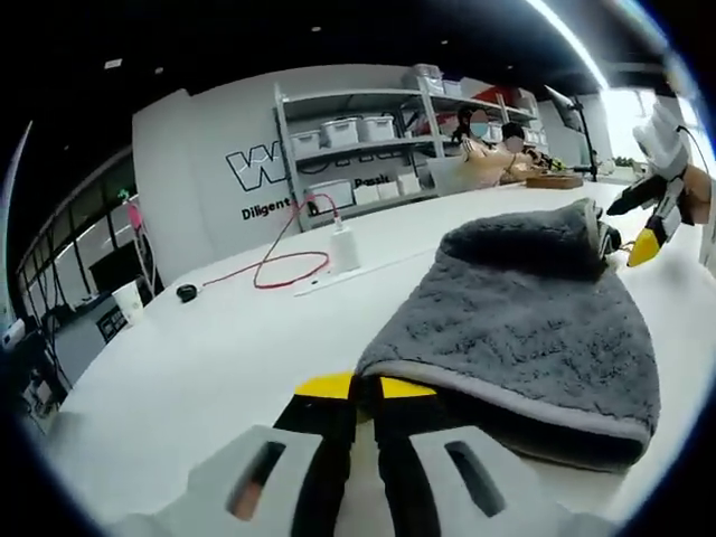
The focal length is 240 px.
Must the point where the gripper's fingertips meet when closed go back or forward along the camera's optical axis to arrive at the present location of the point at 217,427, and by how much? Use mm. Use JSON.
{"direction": "back", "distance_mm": 24}

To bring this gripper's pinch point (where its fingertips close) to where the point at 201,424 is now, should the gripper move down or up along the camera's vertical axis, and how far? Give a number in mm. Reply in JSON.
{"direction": "down", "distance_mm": 49}

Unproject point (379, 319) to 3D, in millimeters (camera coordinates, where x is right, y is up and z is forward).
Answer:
(15, -45, 211)

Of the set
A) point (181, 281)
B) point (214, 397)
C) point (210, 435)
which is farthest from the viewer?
point (181, 281)

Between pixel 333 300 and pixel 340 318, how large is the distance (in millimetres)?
48

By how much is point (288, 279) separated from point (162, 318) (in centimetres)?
24.8

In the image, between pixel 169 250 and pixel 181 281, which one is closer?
pixel 181 281

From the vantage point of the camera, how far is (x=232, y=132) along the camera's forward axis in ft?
4.636

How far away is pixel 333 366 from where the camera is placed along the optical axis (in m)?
0.156

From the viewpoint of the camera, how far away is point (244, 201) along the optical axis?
1.583 meters

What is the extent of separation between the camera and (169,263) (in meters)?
1.435

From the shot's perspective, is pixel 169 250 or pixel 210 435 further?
pixel 169 250

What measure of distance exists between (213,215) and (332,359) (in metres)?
1.828

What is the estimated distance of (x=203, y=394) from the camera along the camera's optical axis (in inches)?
5.07

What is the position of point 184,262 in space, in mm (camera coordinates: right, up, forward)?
(-1428, 52, 1494)

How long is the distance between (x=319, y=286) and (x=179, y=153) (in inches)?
76.46

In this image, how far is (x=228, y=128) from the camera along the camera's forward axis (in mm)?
1392

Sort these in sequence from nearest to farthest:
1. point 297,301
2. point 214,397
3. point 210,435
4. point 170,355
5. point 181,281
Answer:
point 210,435 → point 214,397 → point 170,355 → point 297,301 → point 181,281

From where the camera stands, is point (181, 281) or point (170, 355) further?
point (181, 281)

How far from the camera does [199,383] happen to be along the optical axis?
14.2 centimetres

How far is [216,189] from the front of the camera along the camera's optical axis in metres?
1.491

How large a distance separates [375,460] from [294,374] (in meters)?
0.090

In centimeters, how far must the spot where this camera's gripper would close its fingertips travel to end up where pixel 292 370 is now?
6.3

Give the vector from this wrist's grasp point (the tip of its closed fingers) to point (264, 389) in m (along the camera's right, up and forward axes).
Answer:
(-0.065, -0.032, 0.012)

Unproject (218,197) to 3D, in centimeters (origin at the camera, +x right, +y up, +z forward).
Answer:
(-110.5, 54.5, 151.0)

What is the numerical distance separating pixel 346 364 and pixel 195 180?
195.1cm

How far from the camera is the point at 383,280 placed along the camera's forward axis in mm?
307
